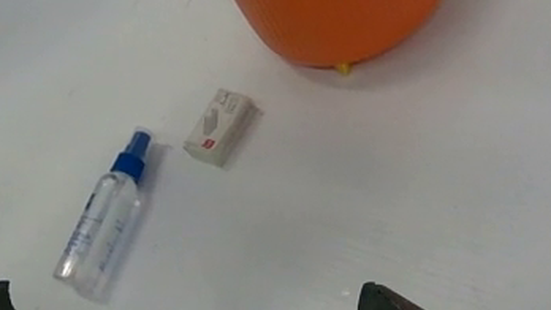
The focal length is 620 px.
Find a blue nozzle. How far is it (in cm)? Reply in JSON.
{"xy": [129, 162], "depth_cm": 46.2}
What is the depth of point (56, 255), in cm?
48.9
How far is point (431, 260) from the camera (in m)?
0.349
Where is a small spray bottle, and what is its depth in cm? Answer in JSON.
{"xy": [97, 241], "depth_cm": 44.6}
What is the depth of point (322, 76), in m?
0.444
